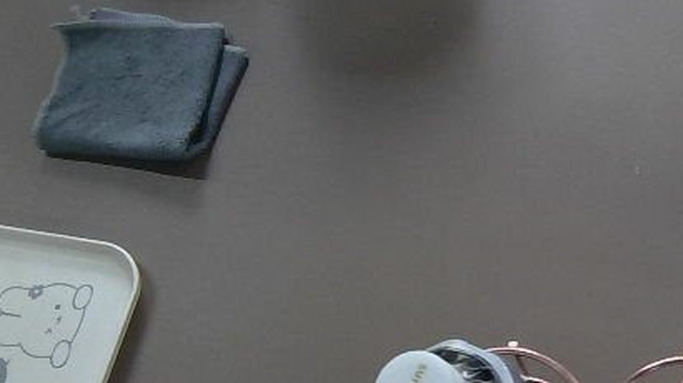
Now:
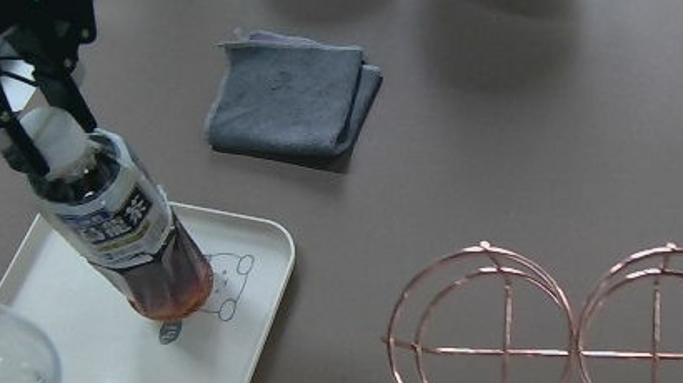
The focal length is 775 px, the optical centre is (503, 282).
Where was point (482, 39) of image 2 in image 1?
[364, 9]
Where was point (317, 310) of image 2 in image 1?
[169, 347]
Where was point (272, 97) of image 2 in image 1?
[115, 88]
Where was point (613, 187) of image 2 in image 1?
[515, 185]
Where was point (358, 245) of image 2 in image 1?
[218, 266]
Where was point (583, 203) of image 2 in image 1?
[481, 206]
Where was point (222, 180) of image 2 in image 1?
[57, 192]
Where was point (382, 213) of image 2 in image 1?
[246, 226]
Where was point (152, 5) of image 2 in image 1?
out of view
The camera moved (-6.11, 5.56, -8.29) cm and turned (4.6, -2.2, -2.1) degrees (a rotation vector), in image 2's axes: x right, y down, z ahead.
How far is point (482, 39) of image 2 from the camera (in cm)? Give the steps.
In image 1: (364, 9)
Lens distortion: small
With the camera's turn undone = (364, 9) rotated by (-4.6, 2.2, 2.1) degrees = (406, 74)
Parallax in x = 406 - 482 = -76 px
Pixels from centre = 406 - 503 = -97 px
Depth = (focal length × move right - pixels from centre × move ahead) / parallax = (775 × (-6.11) - (-97) × (-8.29)) / (-76) = (-4735.25 - 804.13) / (-76) = -5539.38 / (-76) = 72.9 cm
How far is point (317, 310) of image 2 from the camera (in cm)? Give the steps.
In image 1: (169, 347)
Lens distortion: small
With the camera's turn undone = (169, 347) rotated by (-4.6, 2.2, 2.1) degrees = (198, 397)
Parallax in x = 198 - 317 = -119 px
Pixels from centre = 198 - 503 = -305 px
Depth = (focal length × move right - pixels from centre × move ahead) / parallax = (775 × (-6.11) - (-305) × (-8.29)) / (-119) = (-4735.25 - 2528.45) / (-119) = -7263.7 / (-119) = 61.0 cm
